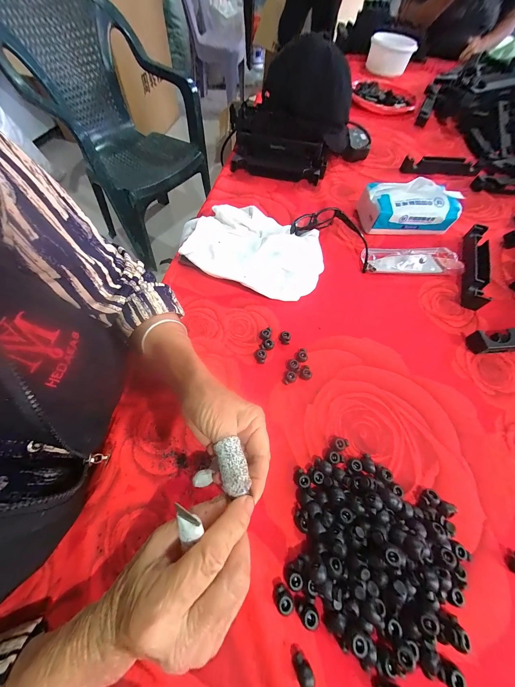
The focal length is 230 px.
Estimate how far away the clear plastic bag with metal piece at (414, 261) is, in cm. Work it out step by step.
Endpoints: (367, 262), (461, 262)
Actual span ~ 16.4 cm
Apparent span = 461 - 367 = 94 px
Distance from the camera = focal length * actual span / apparent span = 230 * 16.4 / 94 = 40.1 cm
